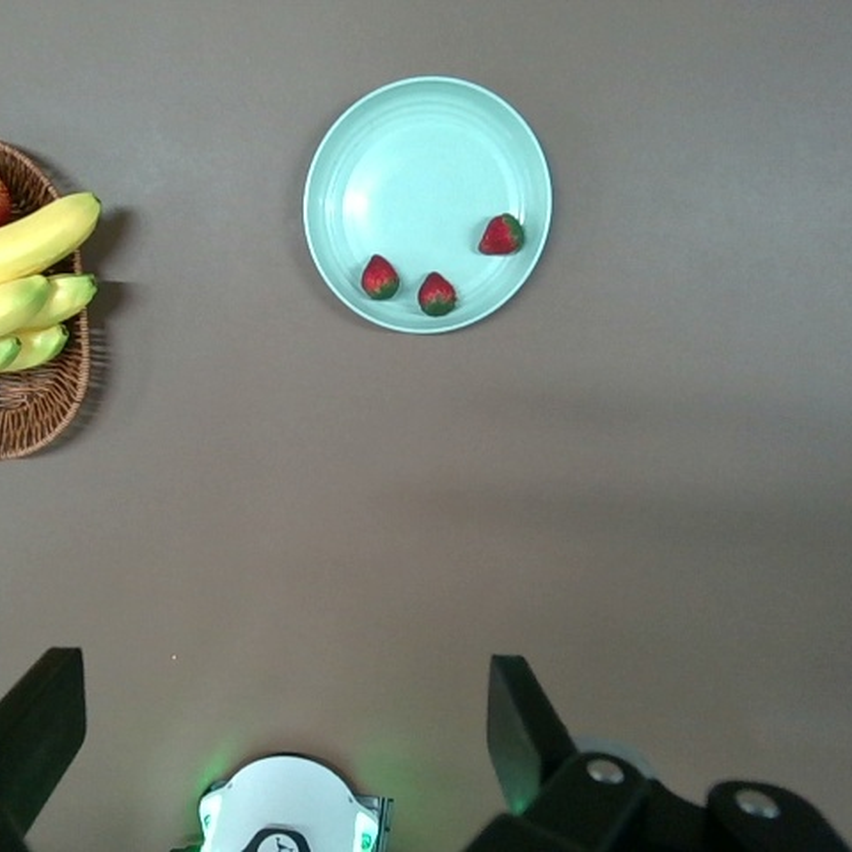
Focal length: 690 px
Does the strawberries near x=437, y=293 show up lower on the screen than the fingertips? no
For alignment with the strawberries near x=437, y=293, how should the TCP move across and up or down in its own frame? right by 3.8 in / up by 5.5 in
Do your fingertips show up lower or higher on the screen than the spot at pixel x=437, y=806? higher
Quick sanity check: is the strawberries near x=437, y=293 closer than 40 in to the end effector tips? yes
